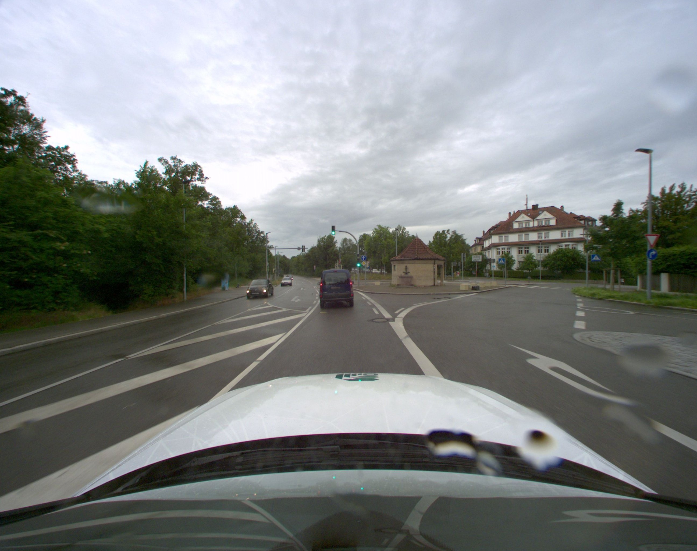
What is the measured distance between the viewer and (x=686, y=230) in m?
21.0

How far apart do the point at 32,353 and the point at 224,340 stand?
4.29m

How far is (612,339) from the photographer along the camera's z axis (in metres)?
6.33

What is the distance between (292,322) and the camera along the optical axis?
8843mm

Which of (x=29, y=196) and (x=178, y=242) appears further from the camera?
(x=178, y=242)

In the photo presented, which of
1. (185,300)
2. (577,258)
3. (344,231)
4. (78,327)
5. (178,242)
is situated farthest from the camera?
(577,258)

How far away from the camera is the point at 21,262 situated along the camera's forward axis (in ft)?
32.7

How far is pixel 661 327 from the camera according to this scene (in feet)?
26.3

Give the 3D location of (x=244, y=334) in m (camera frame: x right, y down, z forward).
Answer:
(-3.03, 1.65, 7.25)

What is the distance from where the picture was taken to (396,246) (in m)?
52.7

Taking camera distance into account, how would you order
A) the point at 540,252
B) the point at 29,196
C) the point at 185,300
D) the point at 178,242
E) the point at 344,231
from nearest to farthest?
the point at 29,196 < the point at 178,242 < the point at 185,300 < the point at 344,231 < the point at 540,252

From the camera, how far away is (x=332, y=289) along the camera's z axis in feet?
38.1

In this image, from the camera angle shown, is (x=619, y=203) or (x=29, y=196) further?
(x=619, y=203)

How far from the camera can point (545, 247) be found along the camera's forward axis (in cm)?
5973

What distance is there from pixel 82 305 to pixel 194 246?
566cm

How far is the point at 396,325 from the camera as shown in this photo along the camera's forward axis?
25.3ft

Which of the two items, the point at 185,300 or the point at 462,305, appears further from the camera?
the point at 185,300

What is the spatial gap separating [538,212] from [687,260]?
5411 cm

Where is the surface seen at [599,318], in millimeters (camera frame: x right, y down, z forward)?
(8929, 1598, 9475)

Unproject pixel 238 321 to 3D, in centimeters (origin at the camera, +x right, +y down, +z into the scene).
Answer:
(-415, 169, 944)

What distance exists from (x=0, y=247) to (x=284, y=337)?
9.39 metres

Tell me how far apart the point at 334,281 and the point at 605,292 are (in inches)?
684

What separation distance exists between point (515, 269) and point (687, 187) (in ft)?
132
